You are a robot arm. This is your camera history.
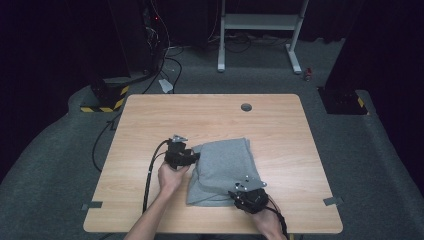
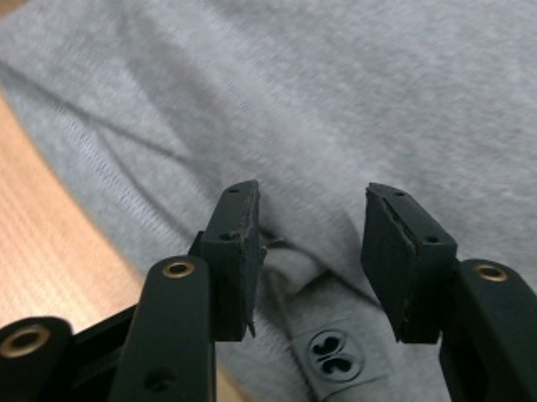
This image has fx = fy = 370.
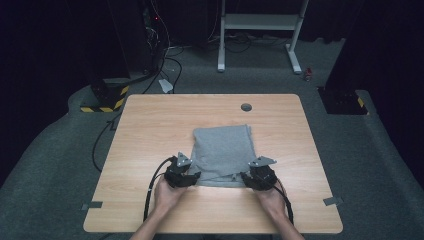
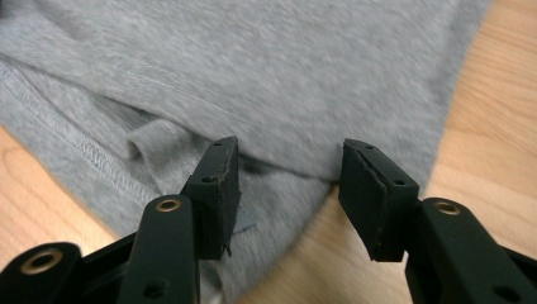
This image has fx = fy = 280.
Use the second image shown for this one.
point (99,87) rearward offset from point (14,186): 2.9 cm
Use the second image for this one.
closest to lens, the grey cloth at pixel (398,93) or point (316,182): point (316,182)
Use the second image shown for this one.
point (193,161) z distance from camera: 14.9 cm
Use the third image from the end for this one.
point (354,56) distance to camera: 16.9 cm
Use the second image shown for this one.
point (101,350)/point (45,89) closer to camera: point (101,350)
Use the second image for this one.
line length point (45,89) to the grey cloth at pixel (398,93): 15.0 cm
